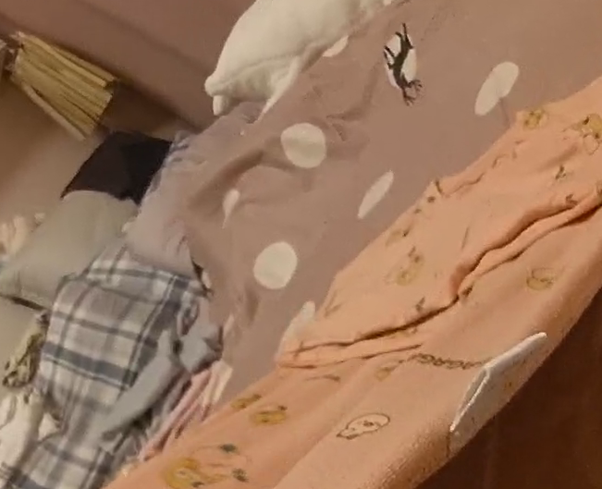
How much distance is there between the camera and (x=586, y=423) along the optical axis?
209mm

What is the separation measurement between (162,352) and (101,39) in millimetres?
1292

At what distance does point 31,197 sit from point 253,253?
4.022 feet

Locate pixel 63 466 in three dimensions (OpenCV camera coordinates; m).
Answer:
(-0.442, 0.400, 0.931)

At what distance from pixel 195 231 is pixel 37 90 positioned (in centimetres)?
117.5

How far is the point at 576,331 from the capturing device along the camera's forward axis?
249 mm

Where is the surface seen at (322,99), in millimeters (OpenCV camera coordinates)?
(33, -207, 791)

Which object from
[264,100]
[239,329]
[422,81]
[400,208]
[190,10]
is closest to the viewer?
[400,208]

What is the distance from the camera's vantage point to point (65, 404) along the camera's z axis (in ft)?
3.353

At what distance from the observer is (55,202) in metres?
1.754

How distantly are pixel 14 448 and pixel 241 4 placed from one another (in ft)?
4.244

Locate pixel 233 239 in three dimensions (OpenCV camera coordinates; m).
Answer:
(-0.102, -0.008, 0.867)

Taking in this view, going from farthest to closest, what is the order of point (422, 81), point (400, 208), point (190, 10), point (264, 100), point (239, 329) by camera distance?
1. point (190, 10)
2. point (264, 100)
3. point (239, 329)
4. point (422, 81)
5. point (400, 208)

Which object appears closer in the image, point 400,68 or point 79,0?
point 400,68

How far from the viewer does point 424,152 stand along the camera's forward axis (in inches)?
24.07

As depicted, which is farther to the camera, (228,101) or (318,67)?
(228,101)

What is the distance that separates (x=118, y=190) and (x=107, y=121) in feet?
1.431

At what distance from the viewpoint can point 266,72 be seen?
90.2cm

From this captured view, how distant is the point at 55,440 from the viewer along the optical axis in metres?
0.960

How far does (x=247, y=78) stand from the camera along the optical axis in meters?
0.918

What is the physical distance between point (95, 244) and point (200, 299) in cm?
42.5

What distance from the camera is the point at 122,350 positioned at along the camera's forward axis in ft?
3.561
